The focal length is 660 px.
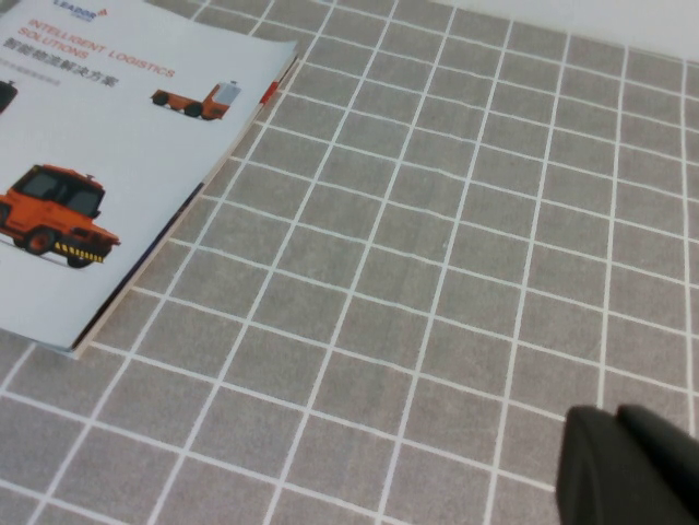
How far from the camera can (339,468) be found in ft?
1.055

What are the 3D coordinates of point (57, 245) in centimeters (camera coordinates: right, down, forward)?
(-16.5, -1.8, 37.9)

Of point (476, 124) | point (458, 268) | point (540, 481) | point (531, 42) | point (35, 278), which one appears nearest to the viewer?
point (540, 481)

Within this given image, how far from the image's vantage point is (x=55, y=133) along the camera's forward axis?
42.9 centimetres

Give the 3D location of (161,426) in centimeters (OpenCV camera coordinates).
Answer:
(-9.1, 7.3, 32.5)

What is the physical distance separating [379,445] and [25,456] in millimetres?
166

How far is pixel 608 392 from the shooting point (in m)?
0.363

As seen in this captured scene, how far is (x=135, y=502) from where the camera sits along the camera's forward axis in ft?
0.994

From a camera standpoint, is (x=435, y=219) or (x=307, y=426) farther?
(x=435, y=219)

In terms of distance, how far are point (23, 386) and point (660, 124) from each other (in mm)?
465

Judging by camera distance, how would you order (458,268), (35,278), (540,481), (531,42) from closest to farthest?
(540,481), (35,278), (458,268), (531,42)

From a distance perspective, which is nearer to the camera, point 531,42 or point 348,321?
point 348,321

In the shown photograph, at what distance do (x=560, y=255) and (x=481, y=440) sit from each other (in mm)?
141

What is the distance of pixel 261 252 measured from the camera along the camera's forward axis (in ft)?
1.293

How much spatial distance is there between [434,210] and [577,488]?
0.333 m

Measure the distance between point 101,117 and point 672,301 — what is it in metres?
0.382

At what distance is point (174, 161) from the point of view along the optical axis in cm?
42.8

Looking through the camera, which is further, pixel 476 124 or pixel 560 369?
pixel 476 124

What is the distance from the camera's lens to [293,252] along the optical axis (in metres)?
0.397

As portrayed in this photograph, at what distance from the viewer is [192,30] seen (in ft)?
1.675

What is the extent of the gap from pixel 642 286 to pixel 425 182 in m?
0.150

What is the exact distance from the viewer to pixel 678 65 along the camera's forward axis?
55.3 centimetres

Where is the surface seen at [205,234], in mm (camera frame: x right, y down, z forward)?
(-85, -25, 397)
